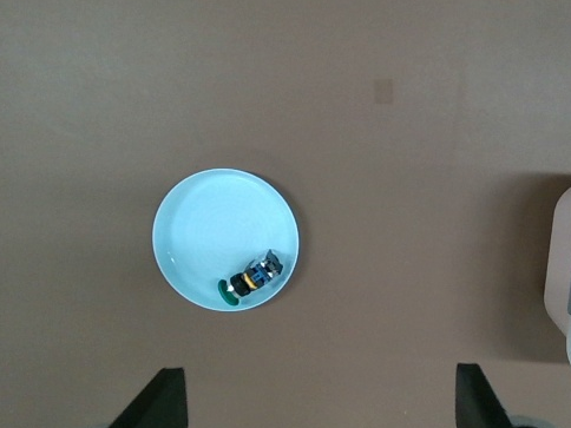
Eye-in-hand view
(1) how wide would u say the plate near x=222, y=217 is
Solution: 18.4 centimetres
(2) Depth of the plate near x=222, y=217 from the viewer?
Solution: 58.6 centimetres
